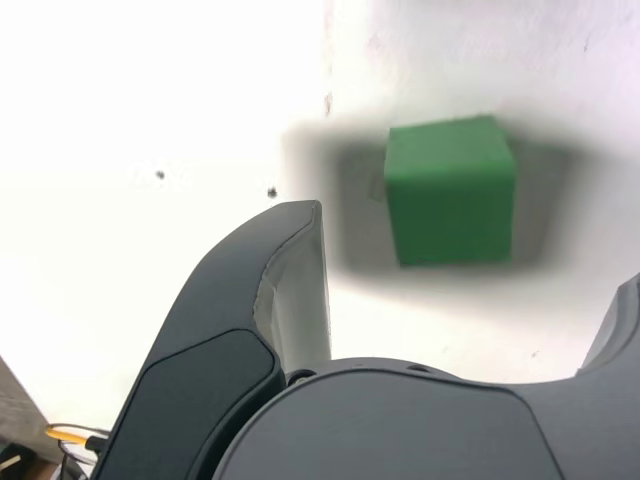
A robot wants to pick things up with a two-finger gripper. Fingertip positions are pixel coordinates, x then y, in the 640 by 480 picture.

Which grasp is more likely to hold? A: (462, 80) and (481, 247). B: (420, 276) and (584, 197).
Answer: A

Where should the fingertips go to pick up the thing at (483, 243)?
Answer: [[366, 187], [533, 168]]

